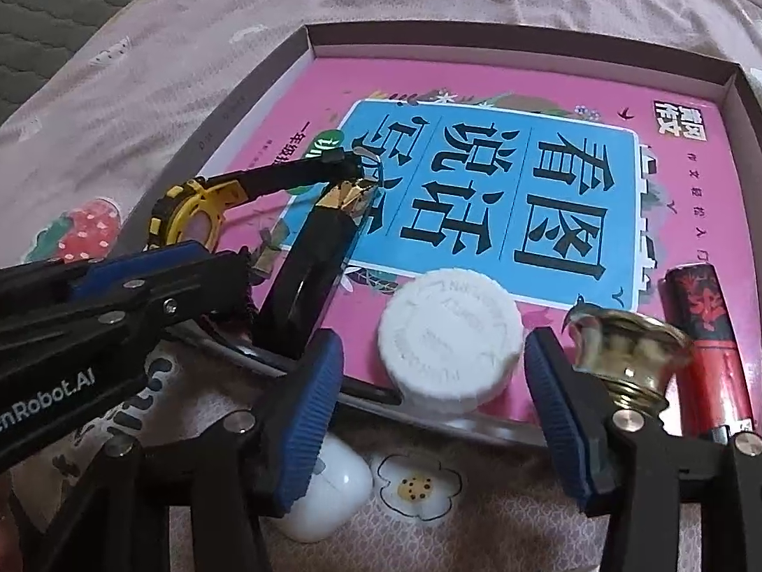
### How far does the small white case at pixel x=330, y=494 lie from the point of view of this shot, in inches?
I'd say 5.0 inches.

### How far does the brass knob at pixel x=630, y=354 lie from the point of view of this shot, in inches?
I'd say 4.2 inches.

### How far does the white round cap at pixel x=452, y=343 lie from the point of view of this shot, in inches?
I'd say 5.4 inches.

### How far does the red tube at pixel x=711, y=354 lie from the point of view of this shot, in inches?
I'd say 5.0 inches.

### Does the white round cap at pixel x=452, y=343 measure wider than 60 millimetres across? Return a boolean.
false

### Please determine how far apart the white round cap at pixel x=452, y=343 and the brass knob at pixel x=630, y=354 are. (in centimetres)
Around 5.7 centimetres, point to point.

